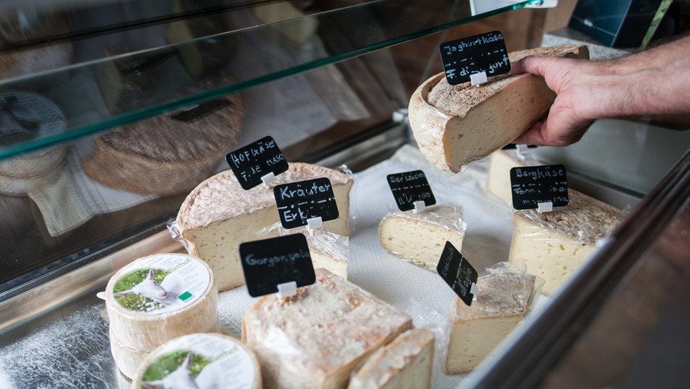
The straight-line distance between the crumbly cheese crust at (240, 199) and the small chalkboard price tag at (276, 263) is 22.4 cm.
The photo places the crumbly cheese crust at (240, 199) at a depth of 86.9 cm.
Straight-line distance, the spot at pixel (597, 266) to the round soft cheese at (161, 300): 41.3 cm.
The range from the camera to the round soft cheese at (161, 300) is 68.6 cm.
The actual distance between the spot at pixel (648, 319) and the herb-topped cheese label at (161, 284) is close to 45.8 cm.
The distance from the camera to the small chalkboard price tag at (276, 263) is 66.4 cm.
